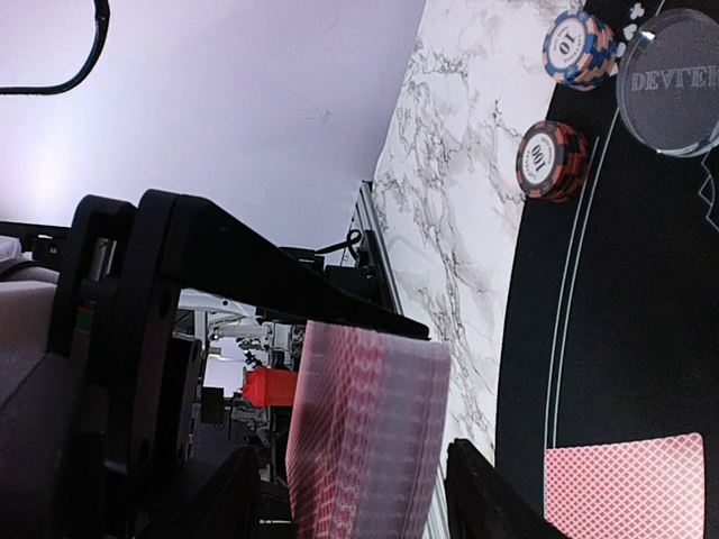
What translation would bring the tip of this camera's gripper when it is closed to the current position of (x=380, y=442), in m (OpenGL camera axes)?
(0.004, 0.022, 0.032)

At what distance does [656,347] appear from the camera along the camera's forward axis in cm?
11.2

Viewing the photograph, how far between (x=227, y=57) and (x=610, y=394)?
564 mm

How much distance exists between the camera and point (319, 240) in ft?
2.409

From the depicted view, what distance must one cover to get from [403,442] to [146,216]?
7.4 cm

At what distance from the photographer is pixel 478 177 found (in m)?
0.268

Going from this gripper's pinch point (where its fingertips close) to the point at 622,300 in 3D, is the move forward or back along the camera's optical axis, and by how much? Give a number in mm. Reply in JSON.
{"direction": "forward", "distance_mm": 39}

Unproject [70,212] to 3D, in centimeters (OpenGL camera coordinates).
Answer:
(-55.9, 10.8, -62.9)

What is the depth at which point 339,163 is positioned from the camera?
24.22 inches

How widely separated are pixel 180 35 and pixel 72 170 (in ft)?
1.084

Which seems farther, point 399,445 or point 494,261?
point 494,261

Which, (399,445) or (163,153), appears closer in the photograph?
(399,445)

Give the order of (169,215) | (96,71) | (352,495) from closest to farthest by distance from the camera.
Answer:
(352,495), (169,215), (96,71)

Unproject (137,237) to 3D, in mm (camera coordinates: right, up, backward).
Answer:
(-50, 7, -81)

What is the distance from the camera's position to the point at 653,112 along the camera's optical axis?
0.110 metres

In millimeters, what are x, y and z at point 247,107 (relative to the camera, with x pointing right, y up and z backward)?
(-153, 238, -532)

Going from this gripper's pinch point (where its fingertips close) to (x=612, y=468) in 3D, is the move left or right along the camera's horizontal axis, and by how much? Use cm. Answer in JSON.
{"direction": "right", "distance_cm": 10.6}

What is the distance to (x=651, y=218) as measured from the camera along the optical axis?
0.396 feet

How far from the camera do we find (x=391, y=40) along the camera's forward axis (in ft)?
1.558

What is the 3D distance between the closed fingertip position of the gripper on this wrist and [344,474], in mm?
34

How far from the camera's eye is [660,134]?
0.107 meters

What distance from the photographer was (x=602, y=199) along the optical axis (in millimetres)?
147

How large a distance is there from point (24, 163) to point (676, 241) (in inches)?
34.38

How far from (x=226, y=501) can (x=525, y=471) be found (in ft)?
0.560

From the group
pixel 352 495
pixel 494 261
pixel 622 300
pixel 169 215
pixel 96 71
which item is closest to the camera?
pixel 352 495

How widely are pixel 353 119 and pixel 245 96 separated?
167 mm

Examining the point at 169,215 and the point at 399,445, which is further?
the point at 169,215
